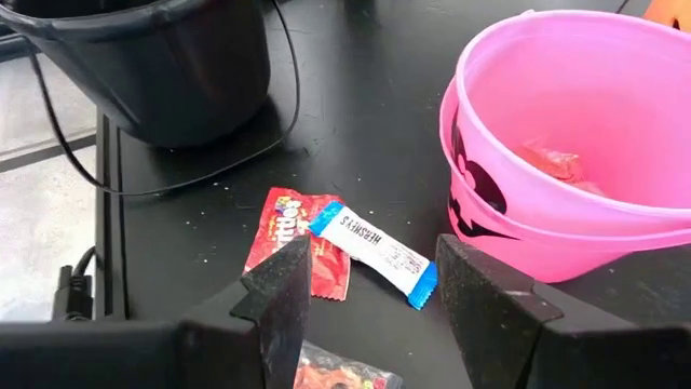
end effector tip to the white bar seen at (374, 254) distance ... 13 cm
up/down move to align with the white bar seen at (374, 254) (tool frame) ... 7 cm down
